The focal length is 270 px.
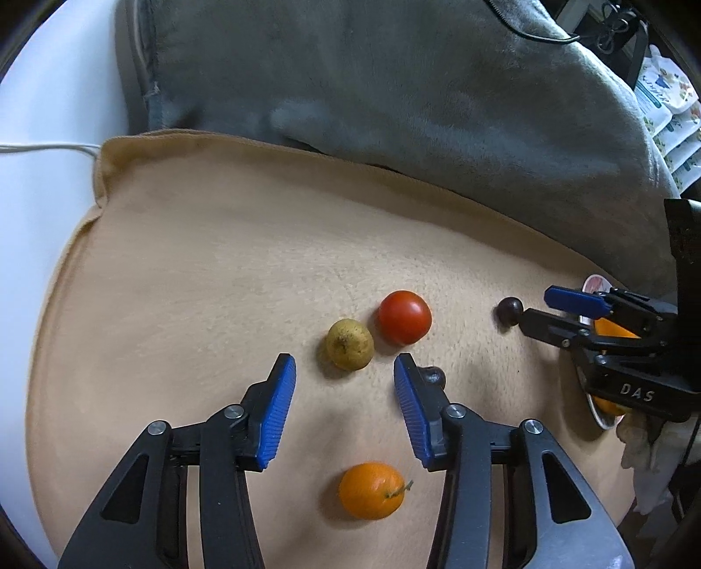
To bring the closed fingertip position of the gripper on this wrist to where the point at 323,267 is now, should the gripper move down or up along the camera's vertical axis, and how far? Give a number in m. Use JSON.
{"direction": "up", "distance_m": 0.048}

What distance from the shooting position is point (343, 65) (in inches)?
4.47

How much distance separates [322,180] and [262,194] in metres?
0.045

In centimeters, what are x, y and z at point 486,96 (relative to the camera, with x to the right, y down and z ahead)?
(8.2, -11.2, 11.0)

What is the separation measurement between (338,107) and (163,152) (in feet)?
0.453

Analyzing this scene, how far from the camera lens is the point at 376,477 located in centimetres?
11.0

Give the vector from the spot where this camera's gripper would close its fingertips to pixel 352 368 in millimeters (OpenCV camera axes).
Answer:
(4, 7, 6)

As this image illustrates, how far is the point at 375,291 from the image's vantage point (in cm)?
16.8

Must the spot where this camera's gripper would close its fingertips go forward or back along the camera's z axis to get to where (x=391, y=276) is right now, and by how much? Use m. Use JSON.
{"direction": "forward", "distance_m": 0.042}

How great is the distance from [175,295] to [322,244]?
100mm

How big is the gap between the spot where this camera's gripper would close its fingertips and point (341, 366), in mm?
9

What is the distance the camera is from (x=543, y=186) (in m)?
0.145

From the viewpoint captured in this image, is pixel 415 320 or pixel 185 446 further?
pixel 415 320

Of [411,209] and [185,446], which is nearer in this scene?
[185,446]

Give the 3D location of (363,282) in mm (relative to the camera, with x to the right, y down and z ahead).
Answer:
(12, -4, 168)

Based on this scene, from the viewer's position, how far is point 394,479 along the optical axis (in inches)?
4.38

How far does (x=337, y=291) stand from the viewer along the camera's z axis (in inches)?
6.41

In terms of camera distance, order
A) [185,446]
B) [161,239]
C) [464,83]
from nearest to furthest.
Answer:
[185,446] < [464,83] < [161,239]

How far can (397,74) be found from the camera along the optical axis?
11.3cm

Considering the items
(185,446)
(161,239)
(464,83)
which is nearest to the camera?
(185,446)

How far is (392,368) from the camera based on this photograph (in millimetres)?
152

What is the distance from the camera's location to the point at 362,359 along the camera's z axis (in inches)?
5.30

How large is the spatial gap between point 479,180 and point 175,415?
24.4 cm

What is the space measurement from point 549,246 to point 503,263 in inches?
2.98

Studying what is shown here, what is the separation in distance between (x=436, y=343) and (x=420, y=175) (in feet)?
0.377

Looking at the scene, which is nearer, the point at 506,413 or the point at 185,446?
the point at 185,446

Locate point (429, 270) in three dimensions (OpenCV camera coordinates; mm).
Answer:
(58, -12, 181)
